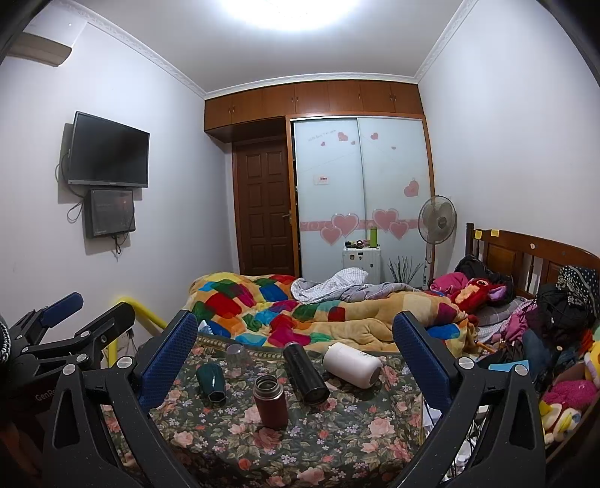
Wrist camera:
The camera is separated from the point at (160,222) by 1.72 meters.
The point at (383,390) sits 0.44 meters from the camera.
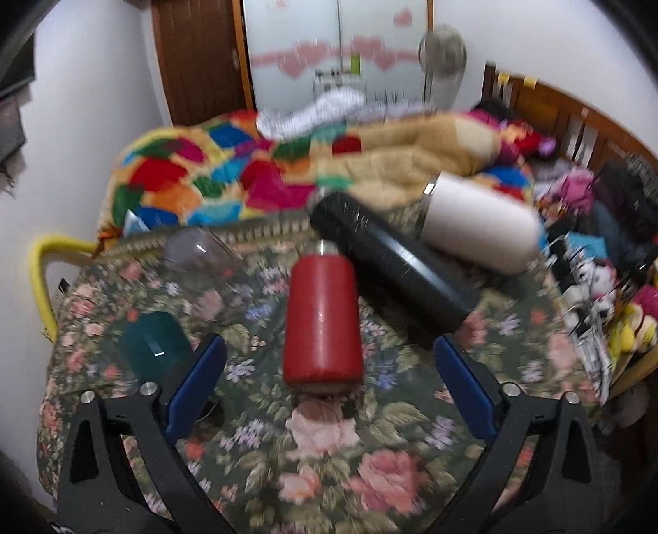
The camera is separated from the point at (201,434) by 0.16 meters.
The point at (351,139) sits 0.64 meters from the camera.
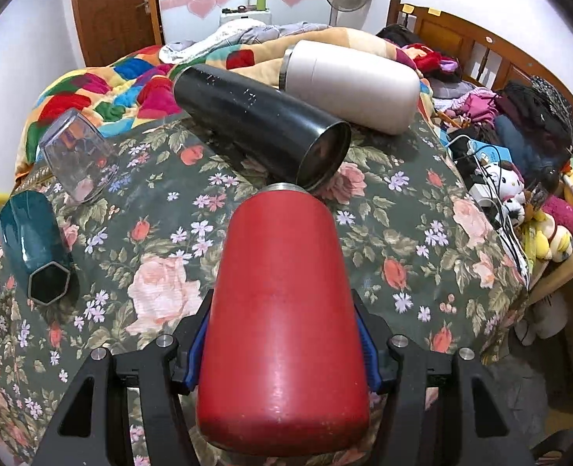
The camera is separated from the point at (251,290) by 0.08 meters.
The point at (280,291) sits 0.07 meters from the camera.
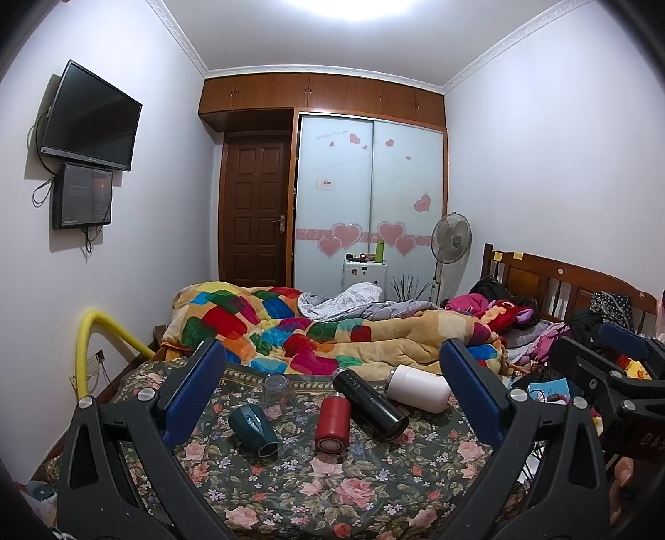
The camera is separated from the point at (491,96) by 1.41 meters.
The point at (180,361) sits 0.70 meters from the camera.
